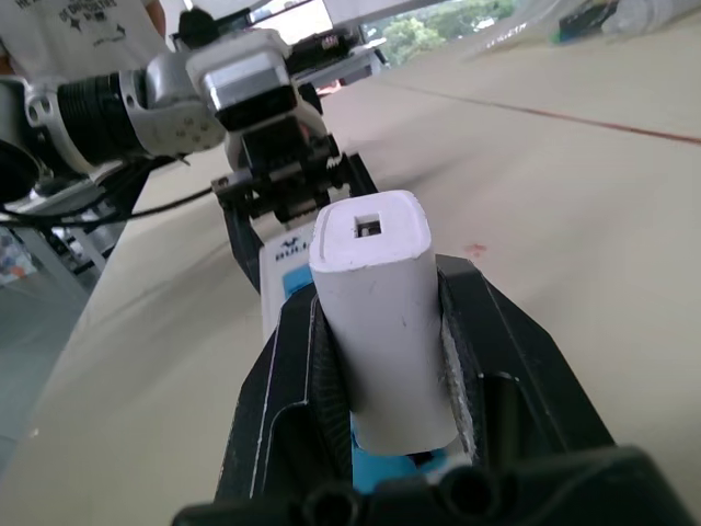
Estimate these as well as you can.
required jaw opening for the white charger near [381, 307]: 0.019 m
